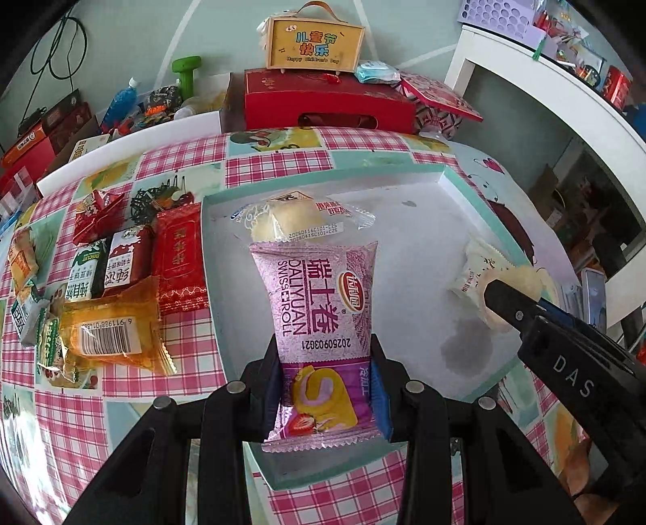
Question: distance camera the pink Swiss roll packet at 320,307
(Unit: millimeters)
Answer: Roughly 99mm.

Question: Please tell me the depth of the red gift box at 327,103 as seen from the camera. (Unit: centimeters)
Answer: About 35.7cm.

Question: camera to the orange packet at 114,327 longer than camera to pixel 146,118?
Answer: No.

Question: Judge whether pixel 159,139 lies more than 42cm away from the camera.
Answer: No.

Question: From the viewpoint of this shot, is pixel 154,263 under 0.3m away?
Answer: Yes.

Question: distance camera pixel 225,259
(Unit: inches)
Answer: 7.6in.

